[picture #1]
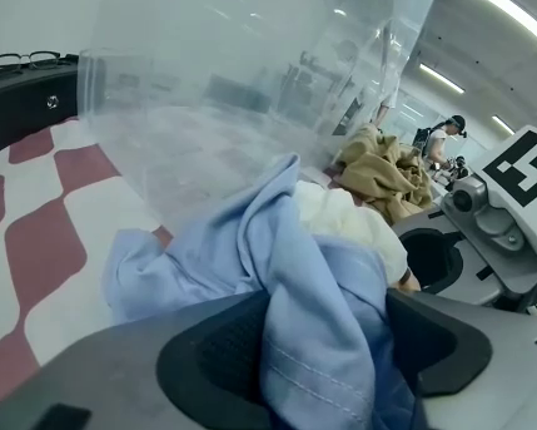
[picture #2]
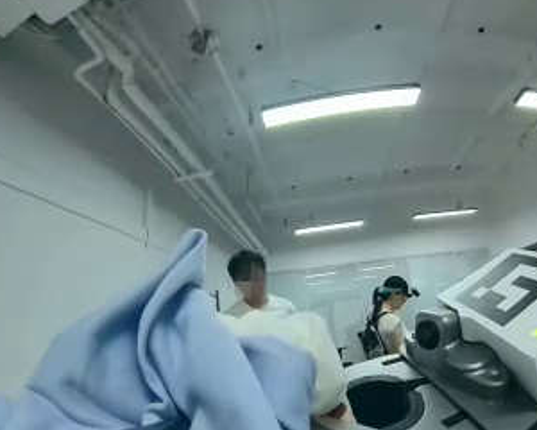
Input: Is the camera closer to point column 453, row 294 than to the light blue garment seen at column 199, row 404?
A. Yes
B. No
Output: B
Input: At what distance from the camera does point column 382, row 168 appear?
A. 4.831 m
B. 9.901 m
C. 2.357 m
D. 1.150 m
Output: A
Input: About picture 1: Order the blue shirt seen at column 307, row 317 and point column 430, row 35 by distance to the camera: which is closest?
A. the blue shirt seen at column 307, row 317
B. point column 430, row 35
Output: A
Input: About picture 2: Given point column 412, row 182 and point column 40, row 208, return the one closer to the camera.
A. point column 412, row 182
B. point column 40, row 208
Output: B
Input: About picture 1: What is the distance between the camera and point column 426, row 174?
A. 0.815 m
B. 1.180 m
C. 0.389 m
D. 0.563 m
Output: C
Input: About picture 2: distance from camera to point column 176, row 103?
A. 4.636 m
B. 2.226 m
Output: B
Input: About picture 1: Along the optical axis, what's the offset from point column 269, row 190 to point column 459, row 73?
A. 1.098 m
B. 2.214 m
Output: B
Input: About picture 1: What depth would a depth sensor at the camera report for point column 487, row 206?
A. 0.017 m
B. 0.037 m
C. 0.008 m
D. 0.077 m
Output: D
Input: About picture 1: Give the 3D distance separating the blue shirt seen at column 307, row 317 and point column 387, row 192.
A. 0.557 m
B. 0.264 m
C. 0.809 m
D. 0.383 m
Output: D
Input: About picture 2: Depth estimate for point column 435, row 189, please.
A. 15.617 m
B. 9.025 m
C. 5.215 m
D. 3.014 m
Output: C
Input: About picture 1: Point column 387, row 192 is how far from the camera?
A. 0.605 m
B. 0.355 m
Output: B
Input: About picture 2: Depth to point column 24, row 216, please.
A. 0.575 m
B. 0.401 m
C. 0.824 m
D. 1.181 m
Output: D
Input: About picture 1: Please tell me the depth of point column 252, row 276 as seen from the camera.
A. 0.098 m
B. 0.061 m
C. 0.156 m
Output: A
